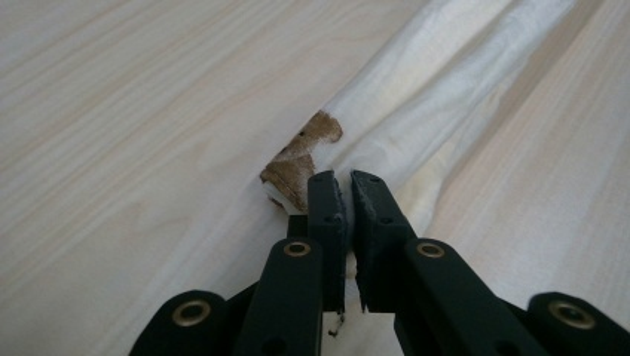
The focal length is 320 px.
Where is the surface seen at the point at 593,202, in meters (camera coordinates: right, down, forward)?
(0.121, 0.011, 0.139)

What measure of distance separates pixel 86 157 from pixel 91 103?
0.032 meters

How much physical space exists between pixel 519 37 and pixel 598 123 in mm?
61

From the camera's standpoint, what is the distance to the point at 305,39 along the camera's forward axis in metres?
0.178

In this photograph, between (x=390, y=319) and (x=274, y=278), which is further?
(x=390, y=319)

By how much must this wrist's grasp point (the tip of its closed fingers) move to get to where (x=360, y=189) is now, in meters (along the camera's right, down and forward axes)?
(0.003, -0.004, -0.022)

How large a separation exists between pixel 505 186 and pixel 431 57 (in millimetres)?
66

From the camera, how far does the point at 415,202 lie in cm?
11.4

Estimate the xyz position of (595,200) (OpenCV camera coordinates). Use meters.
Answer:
(0.122, 0.010, 0.140)

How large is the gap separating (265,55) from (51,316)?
0.149m

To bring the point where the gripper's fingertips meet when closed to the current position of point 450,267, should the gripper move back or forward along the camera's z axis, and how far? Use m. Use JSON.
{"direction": "back", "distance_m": 0.048}

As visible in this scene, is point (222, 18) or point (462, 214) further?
point (222, 18)

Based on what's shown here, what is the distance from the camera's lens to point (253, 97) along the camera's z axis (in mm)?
162

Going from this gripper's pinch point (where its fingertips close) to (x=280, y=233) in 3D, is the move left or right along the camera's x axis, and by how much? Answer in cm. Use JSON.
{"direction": "left", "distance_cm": 2.4}

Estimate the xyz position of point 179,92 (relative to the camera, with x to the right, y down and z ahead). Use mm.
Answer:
(-70, -44, 164)

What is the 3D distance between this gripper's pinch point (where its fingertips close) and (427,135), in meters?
0.037

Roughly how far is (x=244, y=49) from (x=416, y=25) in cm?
9.0

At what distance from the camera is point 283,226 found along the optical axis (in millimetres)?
136

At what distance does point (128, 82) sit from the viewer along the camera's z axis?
0.548ft

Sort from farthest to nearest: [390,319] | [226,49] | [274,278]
[226,49] → [390,319] → [274,278]

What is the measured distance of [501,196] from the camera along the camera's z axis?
141 mm

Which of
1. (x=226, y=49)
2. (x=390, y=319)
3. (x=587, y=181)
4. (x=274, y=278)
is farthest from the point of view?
(x=226, y=49)

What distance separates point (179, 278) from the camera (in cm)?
12.8

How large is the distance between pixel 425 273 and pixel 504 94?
137 millimetres

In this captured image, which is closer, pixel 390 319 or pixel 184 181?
pixel 390 319

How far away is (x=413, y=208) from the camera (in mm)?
113

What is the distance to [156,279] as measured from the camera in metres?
0.128
